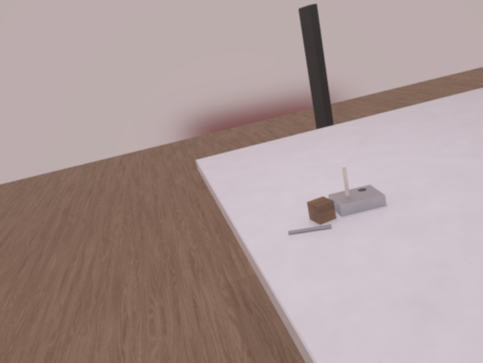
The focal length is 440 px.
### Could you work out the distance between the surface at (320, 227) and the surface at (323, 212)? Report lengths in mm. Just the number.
28

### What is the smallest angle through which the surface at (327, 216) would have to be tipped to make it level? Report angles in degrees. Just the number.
90

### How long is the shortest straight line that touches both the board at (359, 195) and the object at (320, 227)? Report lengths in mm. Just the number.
37

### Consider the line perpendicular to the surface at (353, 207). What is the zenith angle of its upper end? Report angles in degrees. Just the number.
90

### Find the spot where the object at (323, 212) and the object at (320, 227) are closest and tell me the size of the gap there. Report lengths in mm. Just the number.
14

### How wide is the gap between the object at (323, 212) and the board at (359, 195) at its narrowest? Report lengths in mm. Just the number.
9

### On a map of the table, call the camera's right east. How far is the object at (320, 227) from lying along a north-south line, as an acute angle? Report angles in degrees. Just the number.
82

